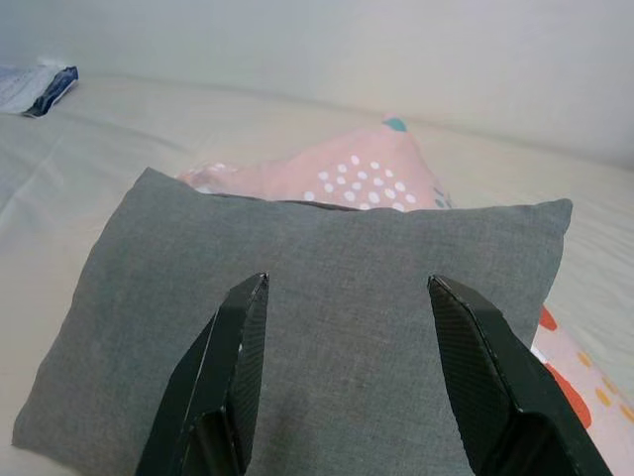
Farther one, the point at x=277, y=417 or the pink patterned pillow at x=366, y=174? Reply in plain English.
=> Between the point at x=277, y=417 and the pink patterned pillow at x=366, y=174, the more distant from the lens is the pink patterned pillow at x=366, y=174.
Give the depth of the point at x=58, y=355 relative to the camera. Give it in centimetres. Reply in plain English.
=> The point at x=58, y=355 lies at roughly 32.4 centimetres from the camera.
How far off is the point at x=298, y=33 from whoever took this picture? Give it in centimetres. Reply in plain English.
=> Relative to the camera, the point at x=298, y=33 sits at a depth of 86.9 centimetres.
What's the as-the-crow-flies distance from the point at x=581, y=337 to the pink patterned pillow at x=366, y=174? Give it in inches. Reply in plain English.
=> The vector from the point at x=581, y=337 to the pink patterned pillow at x=366, y=174 has a length of 17.3 inches.
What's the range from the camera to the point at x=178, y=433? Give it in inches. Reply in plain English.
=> From the lens, the point at x=178, y=433 is about 2.5 inches away.
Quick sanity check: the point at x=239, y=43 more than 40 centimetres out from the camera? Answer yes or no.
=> yes
